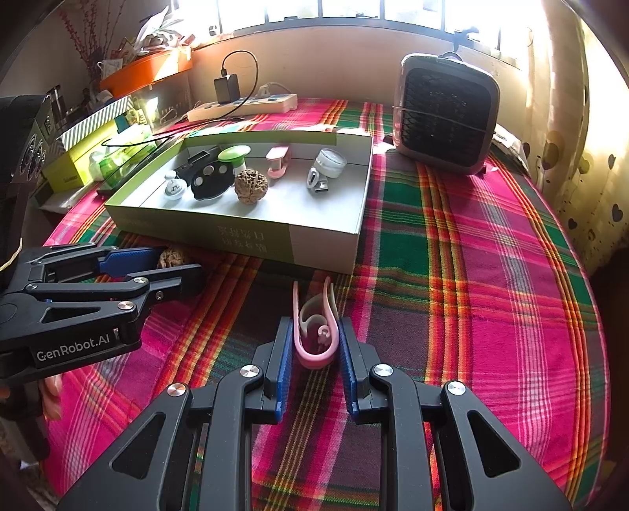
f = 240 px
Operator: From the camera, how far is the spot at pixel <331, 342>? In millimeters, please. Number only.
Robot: 107
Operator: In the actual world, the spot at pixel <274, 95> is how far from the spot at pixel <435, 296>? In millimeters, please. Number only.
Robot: 497
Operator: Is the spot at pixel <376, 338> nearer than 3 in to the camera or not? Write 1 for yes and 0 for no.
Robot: 0
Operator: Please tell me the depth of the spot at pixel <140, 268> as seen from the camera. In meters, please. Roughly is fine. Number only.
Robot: 0.14
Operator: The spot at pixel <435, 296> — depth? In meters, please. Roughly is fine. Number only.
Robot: 0.14
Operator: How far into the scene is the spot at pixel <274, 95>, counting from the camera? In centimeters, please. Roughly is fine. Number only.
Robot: 42
